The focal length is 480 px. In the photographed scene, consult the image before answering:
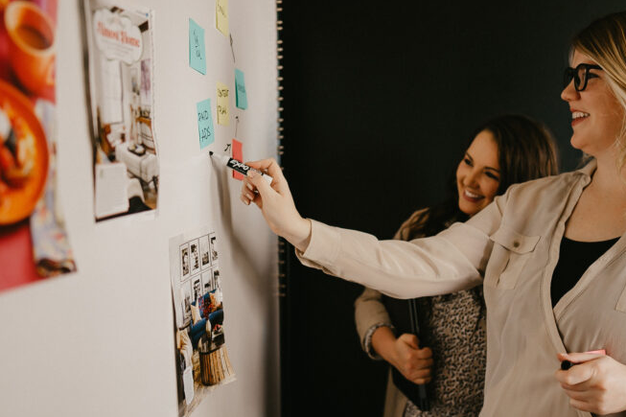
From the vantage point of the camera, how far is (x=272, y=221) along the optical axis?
41.6 inches

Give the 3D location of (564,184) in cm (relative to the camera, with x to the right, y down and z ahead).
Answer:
(61, -6, 115)

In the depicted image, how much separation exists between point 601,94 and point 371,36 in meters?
0.99

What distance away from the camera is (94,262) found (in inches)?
26.0

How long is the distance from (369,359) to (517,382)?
37.3 inches

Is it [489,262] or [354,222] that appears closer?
[489,262]

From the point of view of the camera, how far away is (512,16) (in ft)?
5.66

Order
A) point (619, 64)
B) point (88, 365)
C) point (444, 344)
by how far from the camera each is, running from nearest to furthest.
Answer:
1. point (88, 365)
2. point (619, 64)
3. point (444, 344)

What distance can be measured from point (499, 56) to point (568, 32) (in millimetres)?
242

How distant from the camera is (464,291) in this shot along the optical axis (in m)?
1.34

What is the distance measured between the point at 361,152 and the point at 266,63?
0.50m

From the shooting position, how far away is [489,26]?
5.72ft

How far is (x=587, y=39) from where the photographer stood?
40.4 inches

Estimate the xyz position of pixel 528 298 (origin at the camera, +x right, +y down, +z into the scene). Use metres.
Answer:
(0.47, 0.20, 1.03)

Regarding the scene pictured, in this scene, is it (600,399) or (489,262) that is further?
(489,262)

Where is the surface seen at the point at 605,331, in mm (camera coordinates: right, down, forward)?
(574, 241, 920)

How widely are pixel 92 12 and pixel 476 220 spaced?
38.5 inches

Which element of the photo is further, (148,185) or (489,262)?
(489,262)

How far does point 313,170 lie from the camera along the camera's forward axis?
189 cm

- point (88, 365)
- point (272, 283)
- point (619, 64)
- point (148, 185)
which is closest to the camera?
point (88, 365)

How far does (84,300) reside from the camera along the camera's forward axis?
64 centimetres

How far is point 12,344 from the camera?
0.52m

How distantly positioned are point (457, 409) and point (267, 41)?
4.23ft
